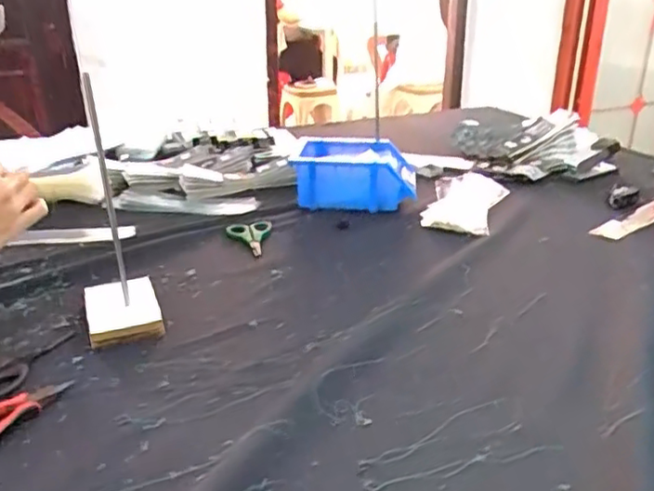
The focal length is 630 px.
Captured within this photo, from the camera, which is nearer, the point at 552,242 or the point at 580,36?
the point at 552,242

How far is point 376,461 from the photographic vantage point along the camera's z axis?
468mm

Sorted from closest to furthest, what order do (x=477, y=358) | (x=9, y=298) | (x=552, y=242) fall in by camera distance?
(x=477, y=358) → (x=9, y=298) → (x=552, y=242)

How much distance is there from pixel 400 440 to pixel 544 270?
0.367 meters

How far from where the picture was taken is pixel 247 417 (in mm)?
506

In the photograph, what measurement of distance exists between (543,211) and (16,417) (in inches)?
29.05

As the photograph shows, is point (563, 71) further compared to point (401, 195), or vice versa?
point (563, 71)

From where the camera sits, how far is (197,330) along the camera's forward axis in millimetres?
635

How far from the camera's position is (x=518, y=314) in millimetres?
668

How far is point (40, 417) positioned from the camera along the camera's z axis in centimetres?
51.1

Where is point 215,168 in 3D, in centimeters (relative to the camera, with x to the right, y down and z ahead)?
(-18.6, -12.7, 105.2)

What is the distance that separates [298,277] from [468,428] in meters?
0.308

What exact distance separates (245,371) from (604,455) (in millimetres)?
300

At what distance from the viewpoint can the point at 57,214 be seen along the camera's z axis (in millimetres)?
909

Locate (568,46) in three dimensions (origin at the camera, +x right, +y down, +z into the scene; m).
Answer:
(0.920, -0.757, 2.417)

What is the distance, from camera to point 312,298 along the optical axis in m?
0.698

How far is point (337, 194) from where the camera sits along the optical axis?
0.905 metres

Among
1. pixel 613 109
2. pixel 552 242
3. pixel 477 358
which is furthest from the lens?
pixel 613 109

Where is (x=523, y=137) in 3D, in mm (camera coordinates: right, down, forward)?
(343, -189, 1108)

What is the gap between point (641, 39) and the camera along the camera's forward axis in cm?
258.0

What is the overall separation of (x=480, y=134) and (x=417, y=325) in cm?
65.0

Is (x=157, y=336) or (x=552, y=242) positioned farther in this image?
(x=552, y=242)

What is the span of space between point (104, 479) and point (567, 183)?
83.5cm
